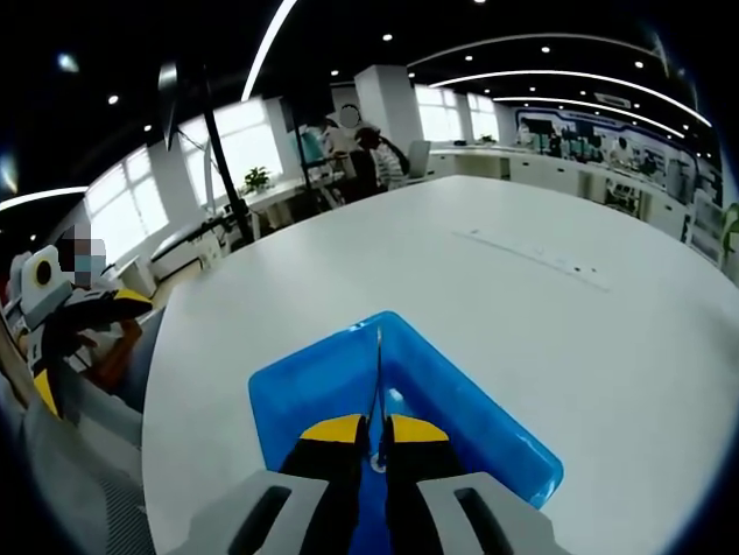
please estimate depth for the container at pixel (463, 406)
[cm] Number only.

12.2

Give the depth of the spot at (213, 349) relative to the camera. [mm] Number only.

271

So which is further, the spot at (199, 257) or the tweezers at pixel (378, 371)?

spot at (199, 257)

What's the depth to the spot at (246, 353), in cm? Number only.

25.3

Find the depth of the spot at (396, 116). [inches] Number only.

127.0

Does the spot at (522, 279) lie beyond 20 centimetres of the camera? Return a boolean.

True

